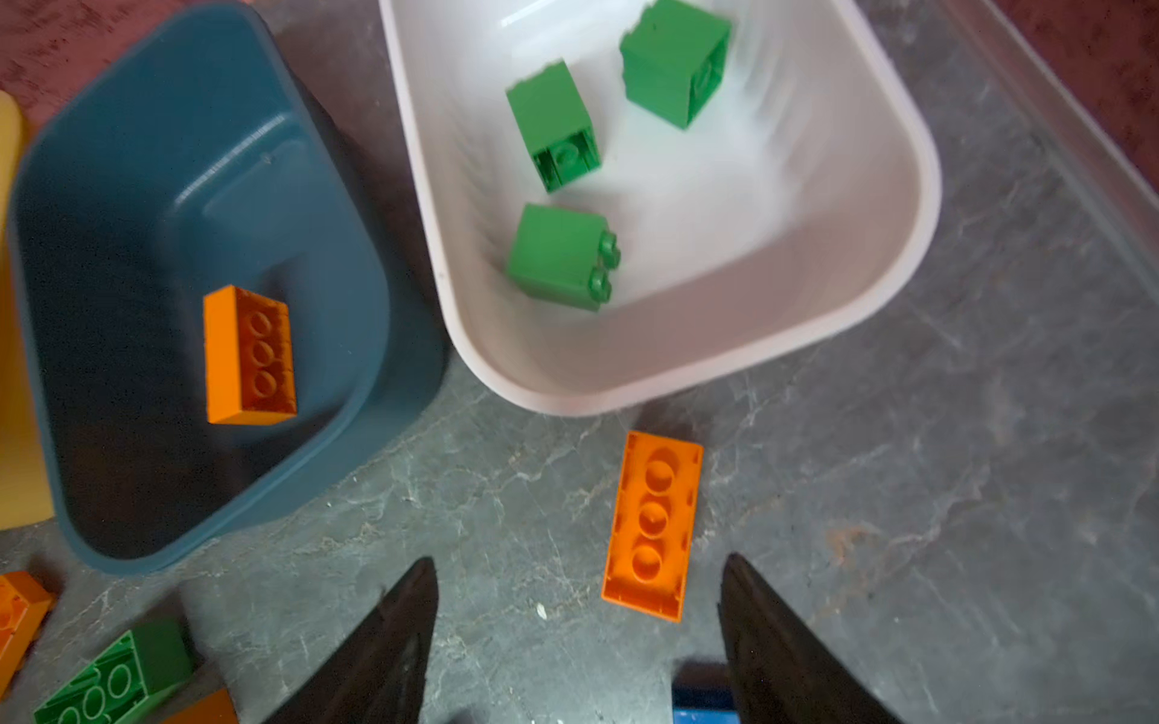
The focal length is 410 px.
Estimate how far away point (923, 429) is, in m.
0.165
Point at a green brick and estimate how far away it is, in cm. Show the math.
Location: (549, 109)
Edges: (524, 140), (587, 111)
Size in the image = √((587 − 524)² + (140 − 111)²) = 69 px
Actual size ≈ 3.2 cm
Depth = focal length × actual size ÷ size in the image = 410 × 3.2 ÷ 69 = 19.0 cm
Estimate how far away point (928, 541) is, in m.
0.157
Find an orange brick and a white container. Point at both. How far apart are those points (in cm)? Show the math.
Orange brick: pixel (646, 574), depth ≈ 16.6 cm
White container: pixel (770, 212), depth ≈ 19.2 cm
Gap across the image ≈ 15.9 cm
Depth gap = 19.2 − 16.6 = 2.6 cm
Distance = √(gap across the image² + depth gap²) = √(15.9² + 2.6²) = 16.1 cm
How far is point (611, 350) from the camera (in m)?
0.195
